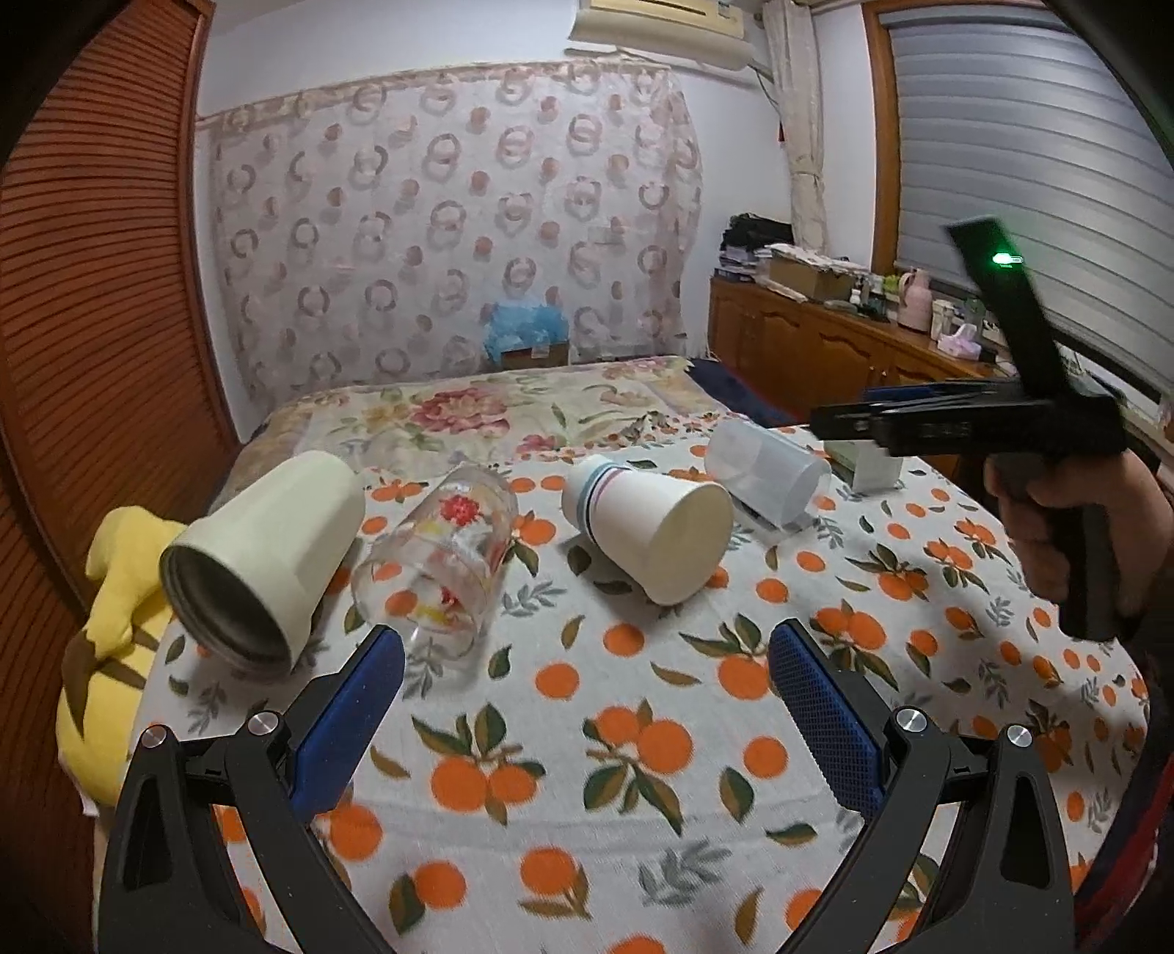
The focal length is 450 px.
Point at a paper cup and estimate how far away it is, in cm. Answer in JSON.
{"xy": [646, 529], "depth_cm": 21.5}
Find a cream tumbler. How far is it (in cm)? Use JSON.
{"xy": [257, 558], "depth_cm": 16.5}
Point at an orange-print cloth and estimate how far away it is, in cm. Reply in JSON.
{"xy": [661, 808], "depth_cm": 14.9}
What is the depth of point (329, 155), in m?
1.285
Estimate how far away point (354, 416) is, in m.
1.125
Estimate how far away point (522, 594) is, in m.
0.254
